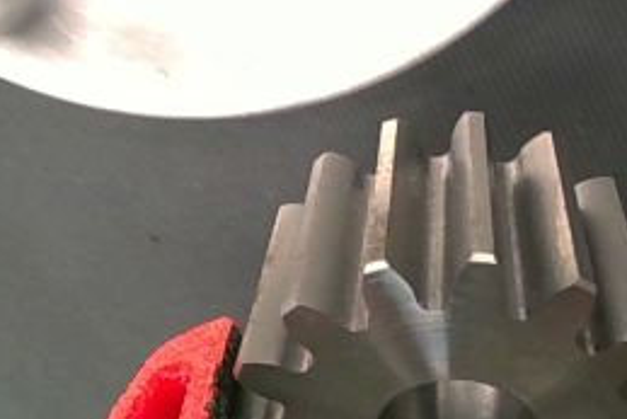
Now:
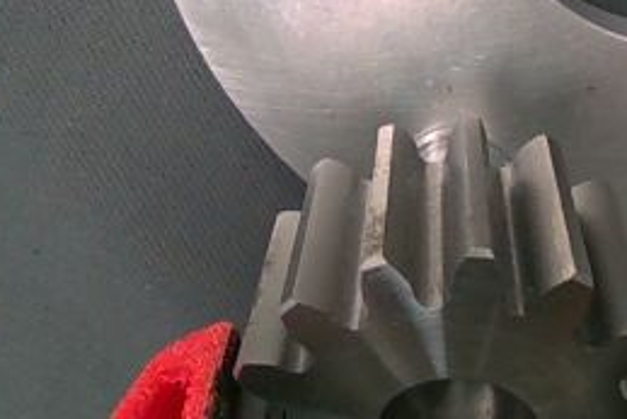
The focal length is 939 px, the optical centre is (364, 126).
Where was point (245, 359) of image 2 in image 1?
on the gripper
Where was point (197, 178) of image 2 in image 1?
out of view
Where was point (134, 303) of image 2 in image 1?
out of view
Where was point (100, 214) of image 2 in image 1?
out of view
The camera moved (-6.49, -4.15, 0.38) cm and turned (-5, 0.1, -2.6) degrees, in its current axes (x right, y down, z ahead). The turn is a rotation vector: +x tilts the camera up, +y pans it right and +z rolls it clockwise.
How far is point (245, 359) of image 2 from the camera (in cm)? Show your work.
In image 1: it moves with the camera, so can't triangulate
Depth by eye ≈ 8.2 cm
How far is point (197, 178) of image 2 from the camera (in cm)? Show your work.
In image 1: out of view, so can't triangulate
Depth by eye ≈ 14.1 cm
